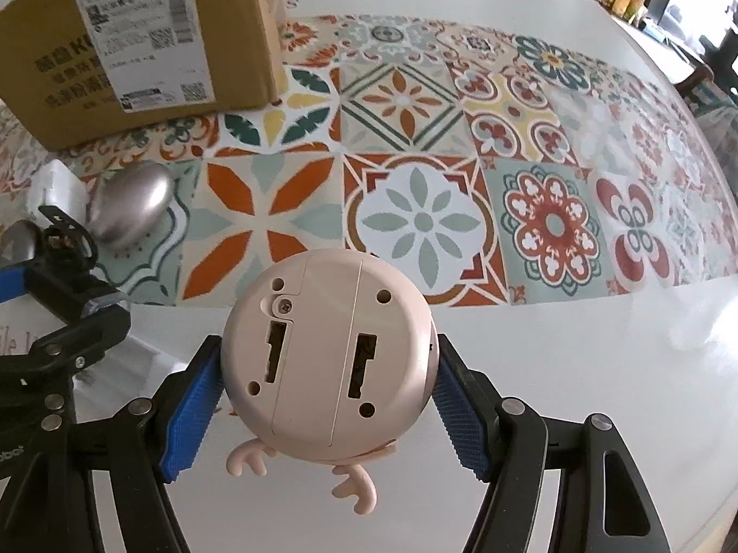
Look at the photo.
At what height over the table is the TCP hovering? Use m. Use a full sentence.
The fingertips are 0.032 m off the table.
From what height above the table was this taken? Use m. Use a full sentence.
The lens's height over the table is 0.165 m.
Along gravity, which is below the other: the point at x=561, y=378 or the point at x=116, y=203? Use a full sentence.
Of the point at x=561, y=378 and the point at x=116, y=203, the point at x=561, y=378 is lower.
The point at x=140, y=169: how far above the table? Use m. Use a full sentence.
Measured up from the table, the point at x=140, y=169 is at 0.028 m.
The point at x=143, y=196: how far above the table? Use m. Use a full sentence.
Measured up from the table, the point at x=143, y=196 is at 0.026 m.
